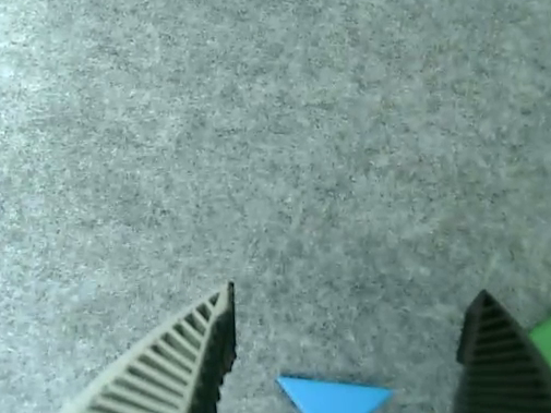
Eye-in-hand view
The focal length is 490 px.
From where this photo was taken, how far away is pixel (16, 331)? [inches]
7.2 in.

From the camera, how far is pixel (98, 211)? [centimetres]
18.7 cm.

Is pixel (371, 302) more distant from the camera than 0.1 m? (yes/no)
Yes.

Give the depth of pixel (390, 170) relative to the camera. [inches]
7.7 in.

